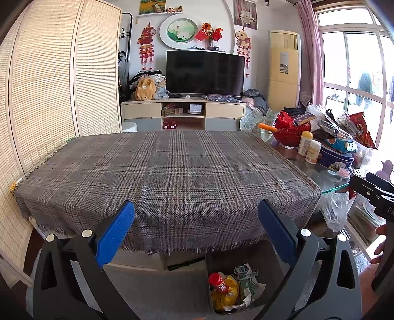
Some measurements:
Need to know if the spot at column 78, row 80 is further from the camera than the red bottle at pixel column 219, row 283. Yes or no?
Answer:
yes
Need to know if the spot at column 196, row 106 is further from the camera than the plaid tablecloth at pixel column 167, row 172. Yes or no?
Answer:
yes
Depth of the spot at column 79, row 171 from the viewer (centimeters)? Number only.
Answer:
36.2
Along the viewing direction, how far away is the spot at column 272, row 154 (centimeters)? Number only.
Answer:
52.2
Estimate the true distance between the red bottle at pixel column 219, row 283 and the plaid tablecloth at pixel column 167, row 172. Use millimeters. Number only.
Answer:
311
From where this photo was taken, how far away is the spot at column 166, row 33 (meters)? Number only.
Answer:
1.593
